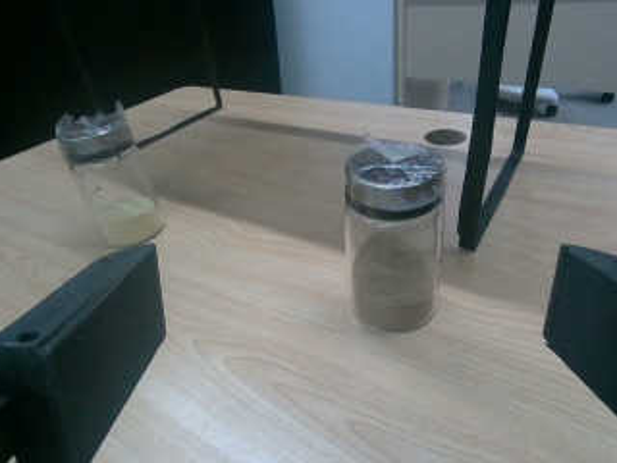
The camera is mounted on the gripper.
Query: How far apart, point to point, are the brown-powder jar at (392,242) and the yellow-powder jar at (108,178), in inches?
Result: 10.7 in
Query: Which of the brown-powder jar at (392,242) or the yellow-powder jar at (108,178) is the shorter distance from the camera?
Result: The brown-powder jar
Query: How wide must the gripper open to fit around the brown-powder jar at (392,242), in inches?
Result: 2.4 in
Query: How long is the brown-powder jar at (392,242), measured along its longest visible side, in inches?
Result: 5.0 in
